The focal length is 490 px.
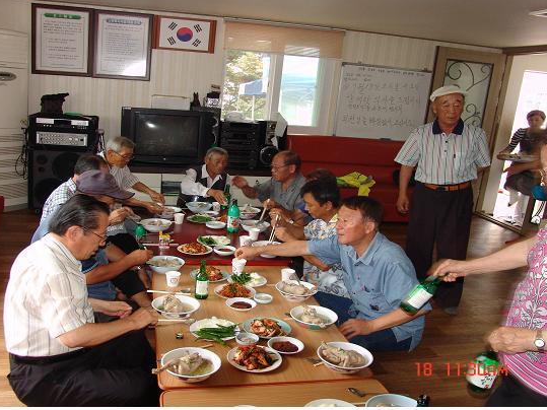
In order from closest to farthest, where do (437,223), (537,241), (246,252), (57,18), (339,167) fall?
(537,241), (246,252), (437,223), (57,18), (339,167)

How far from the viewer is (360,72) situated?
6.81 metres

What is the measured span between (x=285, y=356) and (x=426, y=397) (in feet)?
1.87

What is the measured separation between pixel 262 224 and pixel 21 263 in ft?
6.61

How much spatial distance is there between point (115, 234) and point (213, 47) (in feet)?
11.5

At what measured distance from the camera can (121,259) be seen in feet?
8.75

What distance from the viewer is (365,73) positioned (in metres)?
6.84

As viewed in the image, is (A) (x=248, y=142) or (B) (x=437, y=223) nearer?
(B) (x=437, y=223)

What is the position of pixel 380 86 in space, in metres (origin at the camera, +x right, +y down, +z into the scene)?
(1.50, -1.66, 6.94)

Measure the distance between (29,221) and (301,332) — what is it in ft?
14.5

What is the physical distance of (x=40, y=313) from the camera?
184 cm

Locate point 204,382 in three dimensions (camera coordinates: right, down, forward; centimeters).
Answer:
(-24, 62, 172)

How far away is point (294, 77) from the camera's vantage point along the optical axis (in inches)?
263

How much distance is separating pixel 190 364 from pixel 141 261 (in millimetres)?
962

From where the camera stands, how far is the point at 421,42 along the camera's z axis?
273 inches

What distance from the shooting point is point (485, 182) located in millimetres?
7697

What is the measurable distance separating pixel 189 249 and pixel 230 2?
3162 mm

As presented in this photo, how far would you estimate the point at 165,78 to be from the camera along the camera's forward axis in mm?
6233

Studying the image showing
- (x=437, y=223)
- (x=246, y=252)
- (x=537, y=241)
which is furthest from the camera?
(x=437, y=223)

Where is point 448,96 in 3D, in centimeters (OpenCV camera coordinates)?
(135, -84, 383)

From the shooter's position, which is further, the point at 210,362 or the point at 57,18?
the point at 57,18

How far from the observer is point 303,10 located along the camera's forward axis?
5.27 m

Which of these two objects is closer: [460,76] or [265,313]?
[265,313]
